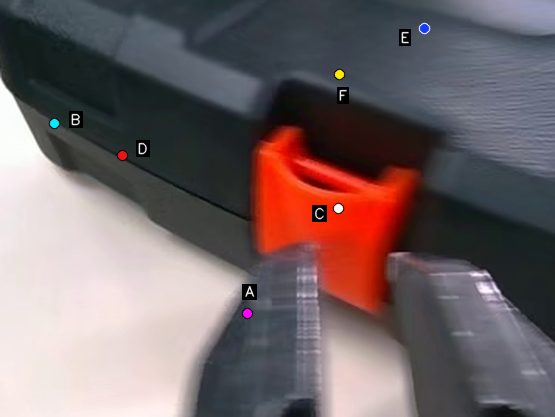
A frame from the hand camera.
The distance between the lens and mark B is 6.5 inches.
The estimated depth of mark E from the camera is 5.6 inches.
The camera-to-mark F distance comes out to 5.1 inches.
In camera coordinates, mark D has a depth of 6.1 inches.
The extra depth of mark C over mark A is 1.8 inches.
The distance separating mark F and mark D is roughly 2.4 inches.
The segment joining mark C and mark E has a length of 2.0 inches.
